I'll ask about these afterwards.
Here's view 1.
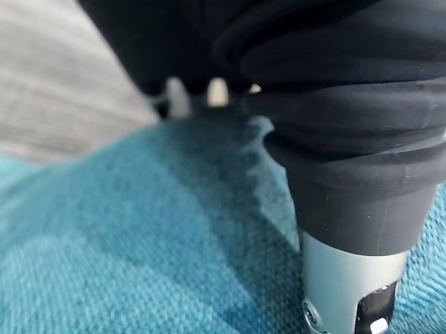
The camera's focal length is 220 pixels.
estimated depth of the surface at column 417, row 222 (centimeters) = 6.5
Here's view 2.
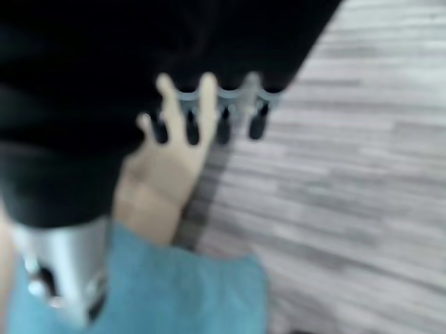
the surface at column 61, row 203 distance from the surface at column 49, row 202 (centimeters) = 0.5
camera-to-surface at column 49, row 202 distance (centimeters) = 10.3
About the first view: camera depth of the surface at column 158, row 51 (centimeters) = 10.8
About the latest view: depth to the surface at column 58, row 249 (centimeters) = 11.3
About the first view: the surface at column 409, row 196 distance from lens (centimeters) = 6.0
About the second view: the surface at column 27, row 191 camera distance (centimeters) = 8.3
